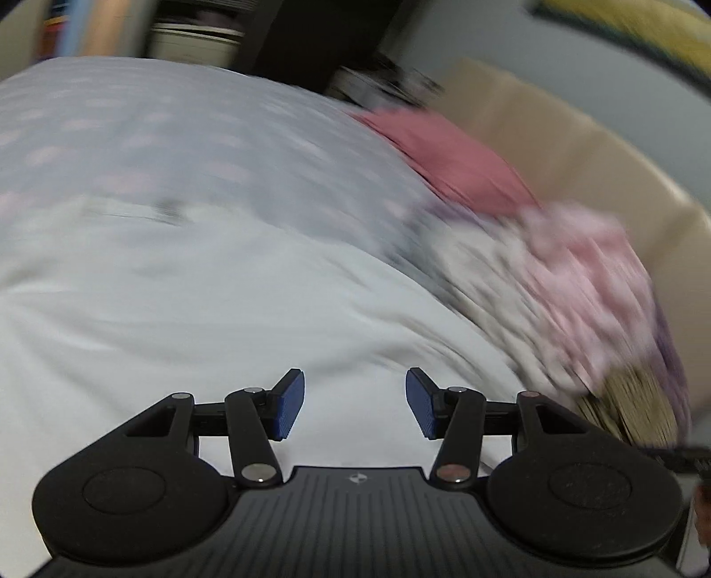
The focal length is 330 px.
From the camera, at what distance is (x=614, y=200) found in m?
0.78

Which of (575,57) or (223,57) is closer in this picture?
(575,57)

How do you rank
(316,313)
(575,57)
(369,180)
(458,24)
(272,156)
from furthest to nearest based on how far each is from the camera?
(458,24), (575,57), (369,180), (272,156), (316,313)

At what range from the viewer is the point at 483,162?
91.8 cm

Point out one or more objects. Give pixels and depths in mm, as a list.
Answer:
- dark pink cloth [453,160]: 913 mm
- tan headboard [556,134]: 943 mm
- white garment [200,303]: 276 mm

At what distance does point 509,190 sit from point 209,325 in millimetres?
941

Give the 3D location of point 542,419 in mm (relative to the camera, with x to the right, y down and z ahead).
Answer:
(53, 34, 80)

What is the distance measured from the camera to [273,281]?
335 millimetres

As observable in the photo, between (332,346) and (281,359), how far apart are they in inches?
1.92

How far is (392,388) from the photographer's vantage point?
288mm

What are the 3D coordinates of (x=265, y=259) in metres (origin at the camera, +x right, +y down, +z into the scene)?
(-0.102, -0.044, 0.354)

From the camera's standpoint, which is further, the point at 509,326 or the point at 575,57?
the point at 575,57

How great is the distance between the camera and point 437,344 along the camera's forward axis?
339 mm

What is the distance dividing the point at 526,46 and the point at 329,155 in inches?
49.88

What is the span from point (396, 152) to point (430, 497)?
110.5 cm

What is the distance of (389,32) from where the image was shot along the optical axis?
177.4cm

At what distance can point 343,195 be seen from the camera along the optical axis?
1.936 feet

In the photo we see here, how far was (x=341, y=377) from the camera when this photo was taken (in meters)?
0.28
